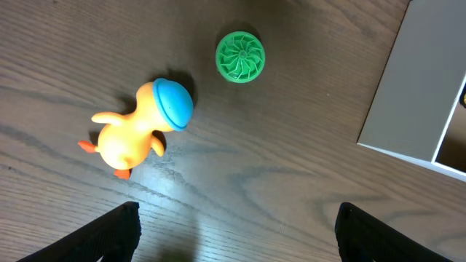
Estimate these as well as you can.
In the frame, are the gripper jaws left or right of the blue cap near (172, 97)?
right
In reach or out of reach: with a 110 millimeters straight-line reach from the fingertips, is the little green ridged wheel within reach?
no
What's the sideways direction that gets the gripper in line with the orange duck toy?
left
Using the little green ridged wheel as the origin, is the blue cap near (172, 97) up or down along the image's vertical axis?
down
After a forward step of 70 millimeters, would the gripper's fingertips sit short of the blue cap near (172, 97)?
yes
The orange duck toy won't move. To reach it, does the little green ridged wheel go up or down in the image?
down
